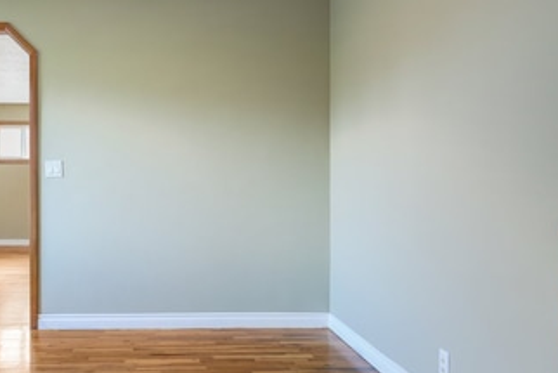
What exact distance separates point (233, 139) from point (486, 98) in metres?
1.90

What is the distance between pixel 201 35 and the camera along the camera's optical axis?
3530 mm

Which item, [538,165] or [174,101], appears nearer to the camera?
[538,165]

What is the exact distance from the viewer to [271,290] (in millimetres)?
3646

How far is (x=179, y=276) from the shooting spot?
3510mm

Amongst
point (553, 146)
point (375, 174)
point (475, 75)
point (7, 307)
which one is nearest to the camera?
point (553, 146)

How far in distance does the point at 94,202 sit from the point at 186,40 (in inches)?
51.0

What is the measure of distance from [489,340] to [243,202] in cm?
195

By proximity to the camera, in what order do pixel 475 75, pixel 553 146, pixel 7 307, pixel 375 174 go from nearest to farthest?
pixel 553 146 → pixel 475 75 → pixel 375 174 → pixel 7 307

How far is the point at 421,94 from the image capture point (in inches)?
96.7

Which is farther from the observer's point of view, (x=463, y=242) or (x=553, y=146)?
(x=463, y=242)

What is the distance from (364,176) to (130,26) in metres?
1.86

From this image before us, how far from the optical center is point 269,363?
2.91 metres

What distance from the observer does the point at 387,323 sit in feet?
9.28

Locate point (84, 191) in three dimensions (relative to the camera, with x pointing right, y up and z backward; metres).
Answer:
(-1.36, -0.04, -3.36)

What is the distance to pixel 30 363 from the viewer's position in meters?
2.66

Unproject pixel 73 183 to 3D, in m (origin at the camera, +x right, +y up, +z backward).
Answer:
(-1.43, 0.02, -3.34)

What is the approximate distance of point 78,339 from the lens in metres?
3.14

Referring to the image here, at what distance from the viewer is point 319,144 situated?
3.73 metres

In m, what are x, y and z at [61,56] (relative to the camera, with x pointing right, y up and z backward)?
(-1.51, 0.90, -3.31)

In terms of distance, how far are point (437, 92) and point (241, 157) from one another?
1.59 m

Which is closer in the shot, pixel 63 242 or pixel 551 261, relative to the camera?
pixel 551 261

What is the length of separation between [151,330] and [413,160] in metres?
2.06
